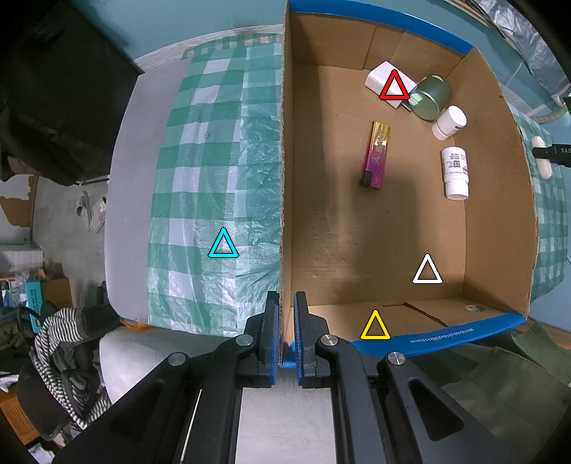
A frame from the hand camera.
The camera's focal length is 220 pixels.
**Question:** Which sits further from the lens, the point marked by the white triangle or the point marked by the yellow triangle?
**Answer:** The point marked by the white triangle.

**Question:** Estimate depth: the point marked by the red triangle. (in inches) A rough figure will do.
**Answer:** 7 inches.

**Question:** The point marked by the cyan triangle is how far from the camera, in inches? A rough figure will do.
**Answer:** 9 inches.

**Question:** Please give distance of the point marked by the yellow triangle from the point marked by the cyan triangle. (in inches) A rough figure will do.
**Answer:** 6 inches.

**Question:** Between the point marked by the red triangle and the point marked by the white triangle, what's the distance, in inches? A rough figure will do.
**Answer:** 9 inches.

